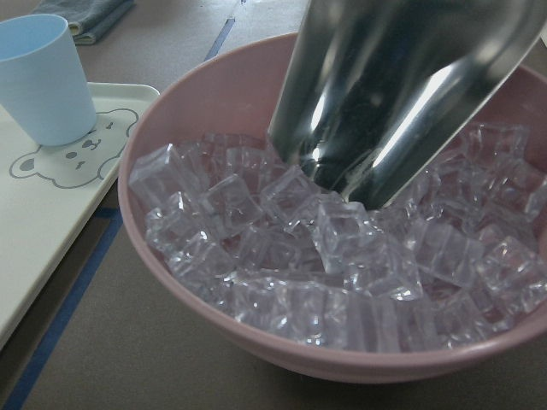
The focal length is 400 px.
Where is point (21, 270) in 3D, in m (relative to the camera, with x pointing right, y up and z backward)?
(-0.161, -0.040, -0.253)

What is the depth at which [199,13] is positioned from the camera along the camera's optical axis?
1.680ft

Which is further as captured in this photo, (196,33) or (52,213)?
(196,33)

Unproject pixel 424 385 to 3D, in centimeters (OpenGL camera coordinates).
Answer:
(7.2, -8.5, -18.9)

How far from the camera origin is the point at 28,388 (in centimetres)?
20.3

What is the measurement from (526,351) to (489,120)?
11.7cm

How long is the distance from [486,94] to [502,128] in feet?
0.130

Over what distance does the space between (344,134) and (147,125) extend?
0.094m

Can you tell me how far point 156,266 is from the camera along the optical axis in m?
0.127

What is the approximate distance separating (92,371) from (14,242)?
0.121 m

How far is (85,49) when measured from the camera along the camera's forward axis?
0.465 metres

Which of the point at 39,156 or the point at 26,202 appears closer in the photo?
the point at 26,202

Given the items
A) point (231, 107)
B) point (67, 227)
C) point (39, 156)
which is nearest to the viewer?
point (231, 107)

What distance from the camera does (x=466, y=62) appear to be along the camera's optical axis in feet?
0.533

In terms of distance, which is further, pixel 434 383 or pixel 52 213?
pixel 52 213

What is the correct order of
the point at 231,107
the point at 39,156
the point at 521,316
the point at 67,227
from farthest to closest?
the point at 39,156
the point at 67,227
the point at 231,107
the point at 521,316

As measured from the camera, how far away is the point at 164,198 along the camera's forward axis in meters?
0.163

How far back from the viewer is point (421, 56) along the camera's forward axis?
16.8 centimetres

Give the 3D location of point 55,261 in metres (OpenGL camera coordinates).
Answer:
(-0.136, -0.034, -0.248)

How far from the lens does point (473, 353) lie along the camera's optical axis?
104 mm

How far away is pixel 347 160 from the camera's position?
0.196 metres

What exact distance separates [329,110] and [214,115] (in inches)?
2.78

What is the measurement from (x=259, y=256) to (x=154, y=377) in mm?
85
